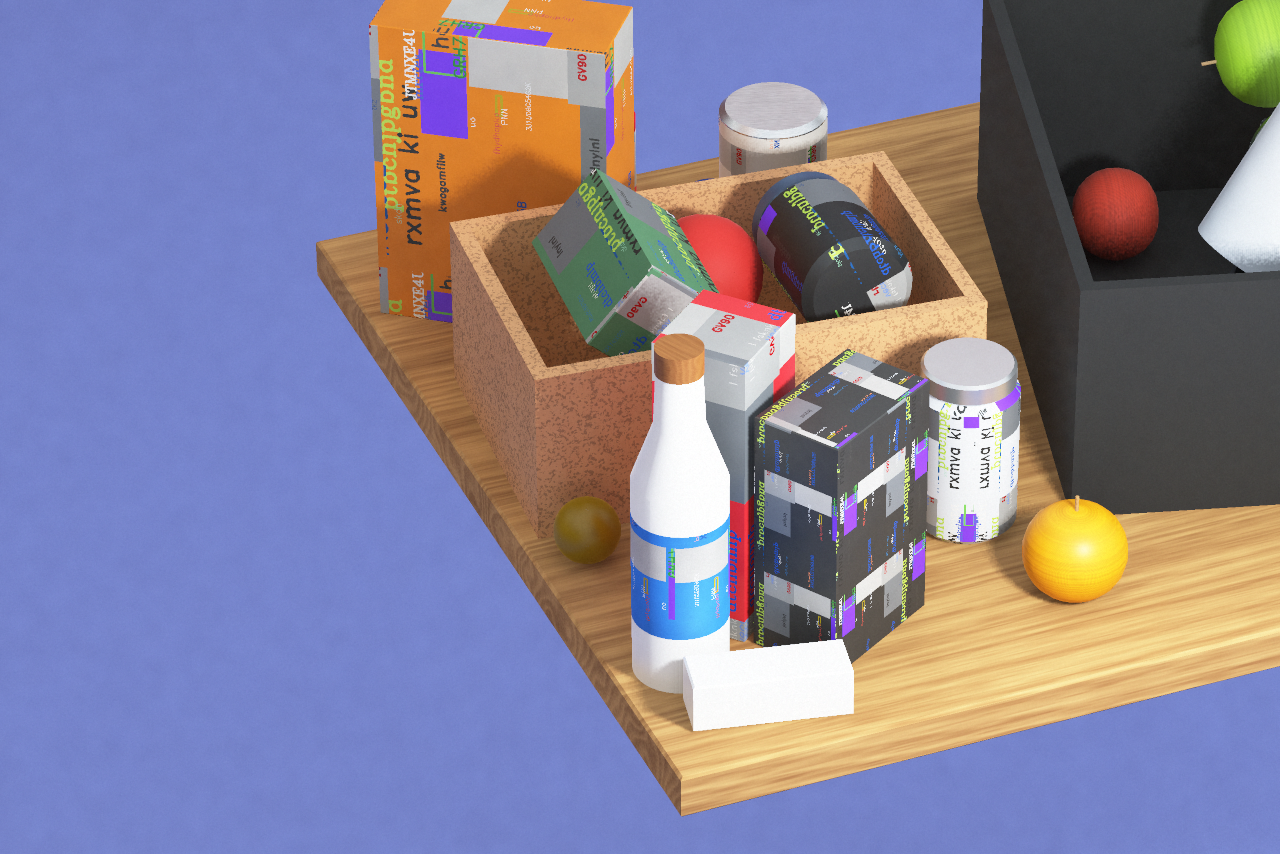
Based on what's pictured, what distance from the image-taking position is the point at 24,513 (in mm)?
4992

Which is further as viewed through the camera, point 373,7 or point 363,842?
point 373,7

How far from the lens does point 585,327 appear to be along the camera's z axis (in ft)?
11.12

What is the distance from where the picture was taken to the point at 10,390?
16.956 feet

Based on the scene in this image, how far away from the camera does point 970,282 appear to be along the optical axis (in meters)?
3.44

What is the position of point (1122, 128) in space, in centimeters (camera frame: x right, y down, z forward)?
(33.5, -20.7, 373.2)

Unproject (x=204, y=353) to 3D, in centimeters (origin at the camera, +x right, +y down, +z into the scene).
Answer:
(-42.3, -7.1, 522.1)

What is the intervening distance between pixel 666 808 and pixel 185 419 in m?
0.77

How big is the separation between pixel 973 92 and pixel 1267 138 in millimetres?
2174

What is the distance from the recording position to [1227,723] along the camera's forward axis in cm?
470.1

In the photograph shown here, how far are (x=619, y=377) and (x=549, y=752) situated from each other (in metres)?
1.35

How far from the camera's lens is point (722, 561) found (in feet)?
10.62

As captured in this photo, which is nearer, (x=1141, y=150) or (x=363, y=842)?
(x=1141, y=150)

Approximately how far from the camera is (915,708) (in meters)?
3.26

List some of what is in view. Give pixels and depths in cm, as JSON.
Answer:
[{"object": "block", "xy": [768, 685], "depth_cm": 323.1}]

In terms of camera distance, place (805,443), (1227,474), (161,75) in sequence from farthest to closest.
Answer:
(161,75), (1227,474), (805,443)

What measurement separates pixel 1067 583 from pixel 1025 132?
1.159ft

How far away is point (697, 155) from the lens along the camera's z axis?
217.74 inches
